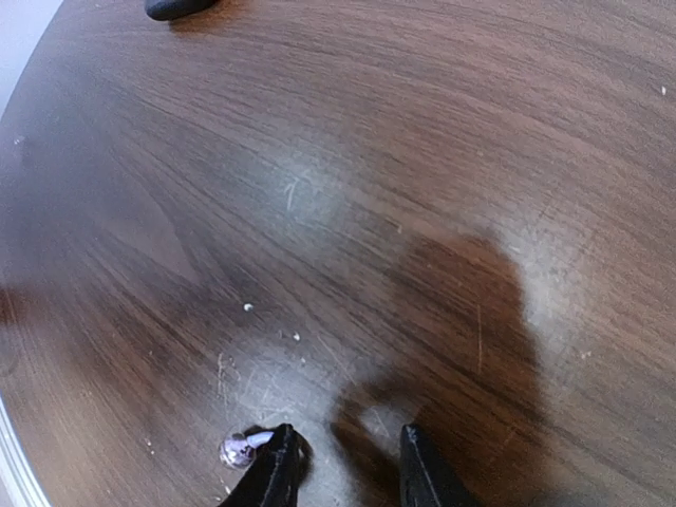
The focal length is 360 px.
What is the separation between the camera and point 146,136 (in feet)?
0.535

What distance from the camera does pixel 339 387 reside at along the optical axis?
0.105 meters

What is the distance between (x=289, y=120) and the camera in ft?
0.417

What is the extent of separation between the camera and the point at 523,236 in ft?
0.300

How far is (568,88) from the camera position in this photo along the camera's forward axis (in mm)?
91

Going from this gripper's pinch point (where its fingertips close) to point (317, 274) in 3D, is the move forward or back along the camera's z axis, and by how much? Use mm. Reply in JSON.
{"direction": "forward", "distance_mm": 21}

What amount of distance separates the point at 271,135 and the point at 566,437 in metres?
0.141

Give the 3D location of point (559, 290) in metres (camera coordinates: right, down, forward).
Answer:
(0.059, 0.011, 0.086)

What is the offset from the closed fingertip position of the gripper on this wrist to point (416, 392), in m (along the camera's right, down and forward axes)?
(0.019, -0.014, 0.004)

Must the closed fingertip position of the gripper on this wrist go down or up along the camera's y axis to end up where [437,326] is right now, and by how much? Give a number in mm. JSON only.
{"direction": "up", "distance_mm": 33}

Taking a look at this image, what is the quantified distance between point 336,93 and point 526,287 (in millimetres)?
91

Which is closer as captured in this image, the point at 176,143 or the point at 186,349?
the point at 186,349

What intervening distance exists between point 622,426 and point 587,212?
0.206 ft

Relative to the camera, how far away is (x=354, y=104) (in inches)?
4.65

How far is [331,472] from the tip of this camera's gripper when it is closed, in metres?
0.021

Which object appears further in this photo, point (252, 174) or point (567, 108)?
point (252, 174)

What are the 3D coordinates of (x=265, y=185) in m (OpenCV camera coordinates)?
(-0.028, -0.024, 0.126)

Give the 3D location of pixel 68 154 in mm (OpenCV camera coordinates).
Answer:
(-206, -72, 206)

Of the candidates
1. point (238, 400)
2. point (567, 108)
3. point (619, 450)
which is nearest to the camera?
point (619, 450)

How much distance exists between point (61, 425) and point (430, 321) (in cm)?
24.5

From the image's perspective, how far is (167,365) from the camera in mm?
134

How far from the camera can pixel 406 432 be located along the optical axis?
89mm

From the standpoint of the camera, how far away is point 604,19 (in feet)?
0.285

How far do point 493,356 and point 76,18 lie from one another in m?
0.536

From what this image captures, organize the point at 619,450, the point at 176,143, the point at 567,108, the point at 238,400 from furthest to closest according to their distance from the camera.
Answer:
the point at 176,143, the point at 238,400, the point at 567,108, the point at 619,450

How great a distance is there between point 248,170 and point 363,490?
0.120 metres
